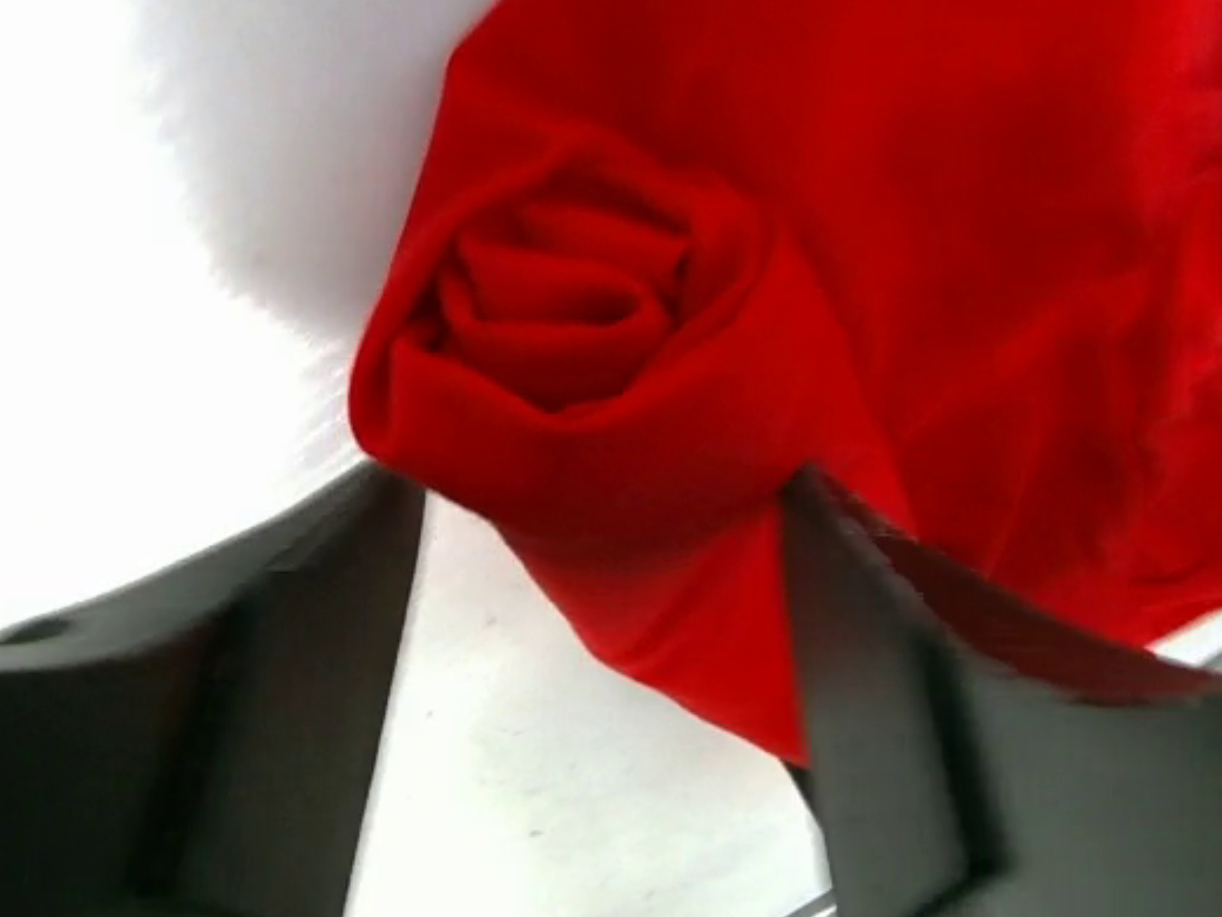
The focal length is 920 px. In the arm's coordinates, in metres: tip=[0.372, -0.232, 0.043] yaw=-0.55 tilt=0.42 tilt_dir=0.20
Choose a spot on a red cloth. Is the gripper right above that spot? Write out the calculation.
Red cloth: pixel (833, 163)
Going straight down, the gripper lands at: (601, 472)
Gap right in the picture ≈ 0.051 m
Gap up in the picture ≈ 0.036 m
Picture right, in the arm's axes = (cos(yaw), sin(yaw)) = (cos(-0.55), sin(-0.55)) = (0.853, -0.523)
Picture up, in the arm's axes = (-sin(yaw), cos(yaw)) = (0.523, 0.853)
Move = gap right · picture right + gap up · picture up = 0.051 · (0.853, -0.523) + 0.036 · (0.523, 0.853) = (0.062, 0.004) m
Target = tip + move = (0.372, -0.232) + (0.062, 0.004) = (0.434, -0.228) m
Distance to move = √(0.062² + 0.004²) = 0.062 m
Lined up (within 0.02 m)? 0.062 ≥ 0.02, so no
